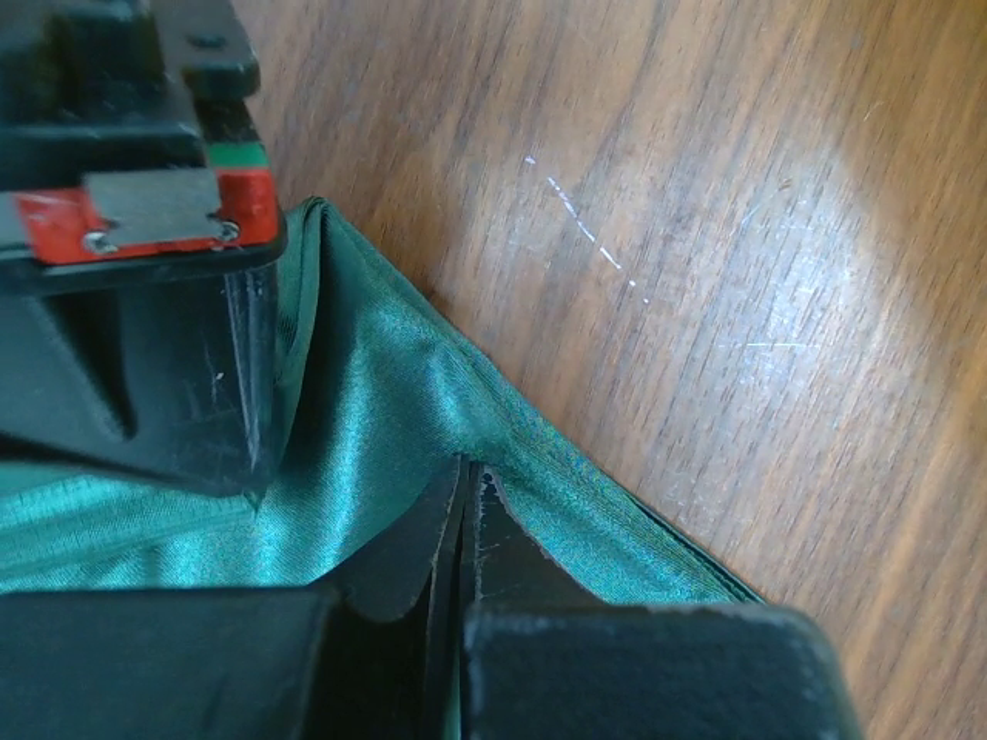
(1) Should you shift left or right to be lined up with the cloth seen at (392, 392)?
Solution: Left
